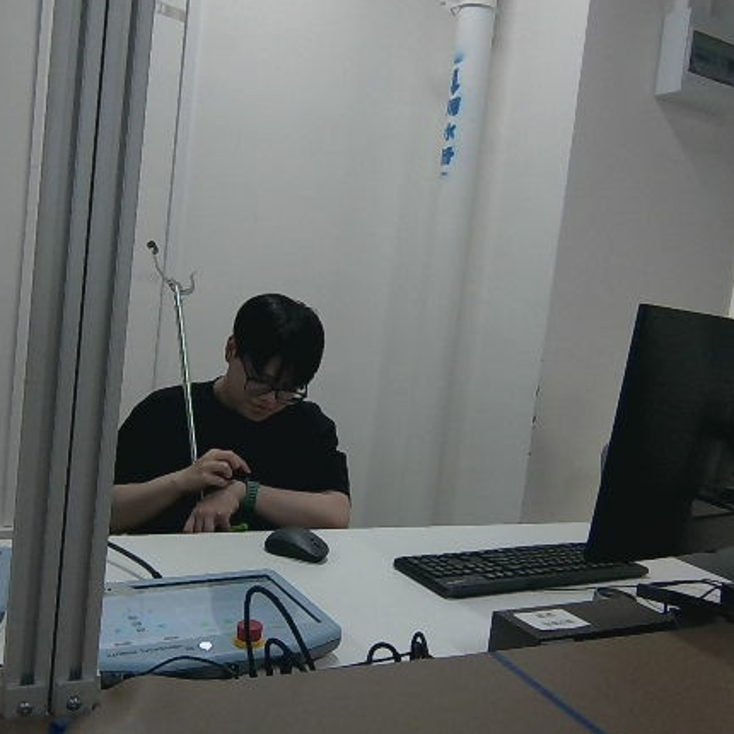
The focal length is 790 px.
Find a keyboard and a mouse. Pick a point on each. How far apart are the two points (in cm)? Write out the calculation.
Keyboard: at (548, 564), depth ≈ 132.8 cm
Mouse: at (291, 541), depth ≈ 127.5 cm
Offset in the image plane ≈ 43.3 cm
Depth offset = 132.8 − 127.5 = 5.3 cm
Distance = √(offset in the image plane² + depth offset²) = √(43.3² + 5.3²) = 43.6 cm
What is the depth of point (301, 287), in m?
2.715
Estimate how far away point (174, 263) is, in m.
2.518
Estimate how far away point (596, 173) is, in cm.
233.8
